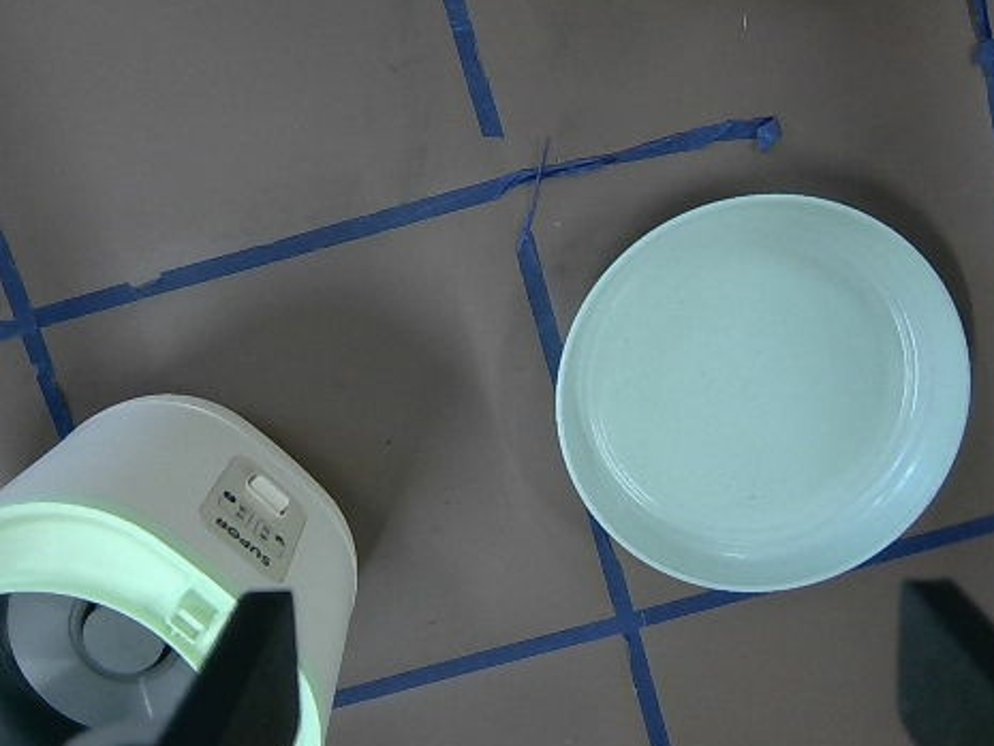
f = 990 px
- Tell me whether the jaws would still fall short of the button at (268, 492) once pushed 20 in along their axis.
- no
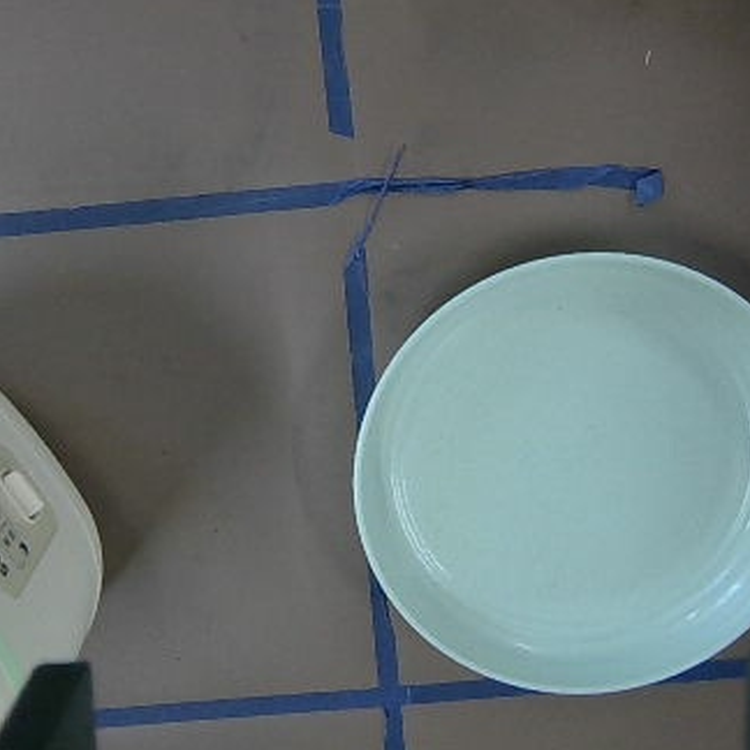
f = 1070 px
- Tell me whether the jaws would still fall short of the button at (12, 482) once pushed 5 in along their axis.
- yes
